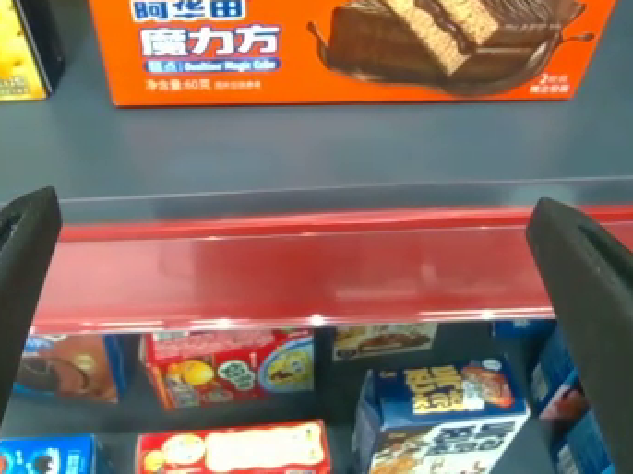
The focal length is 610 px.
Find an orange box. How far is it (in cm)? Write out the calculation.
Position in the image: (264, 4)
Edge pixels: (93, 7), (611, 7)
Span in the image = 611 − 93 = 518 px
Actual span ≈ 17.6 cm
Depth = focal length × actual span / span in the image = 610 × 17.6 / 518 = 20.7 cm
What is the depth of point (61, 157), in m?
0.220
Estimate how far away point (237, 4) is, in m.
0.204
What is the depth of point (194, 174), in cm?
21.4
